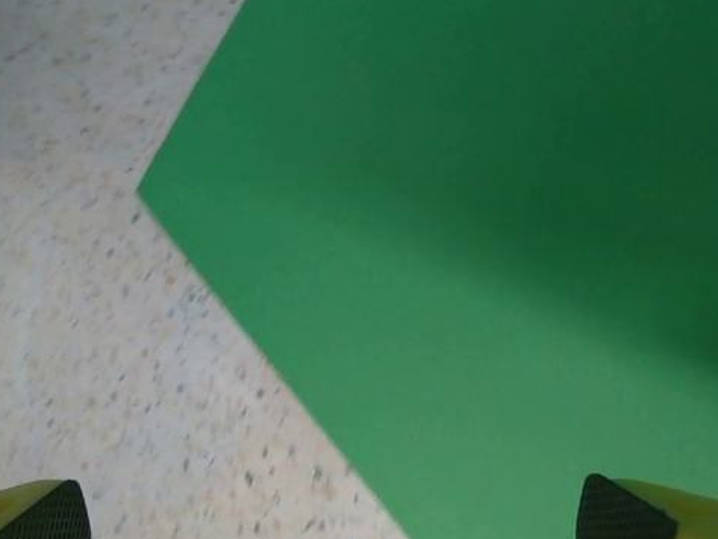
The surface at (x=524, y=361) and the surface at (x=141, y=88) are 6.0 in apart.
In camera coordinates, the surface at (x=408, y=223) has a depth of 6.1 in.
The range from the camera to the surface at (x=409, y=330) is 6.1 in.
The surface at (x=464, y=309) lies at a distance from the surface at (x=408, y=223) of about 1.0 in.
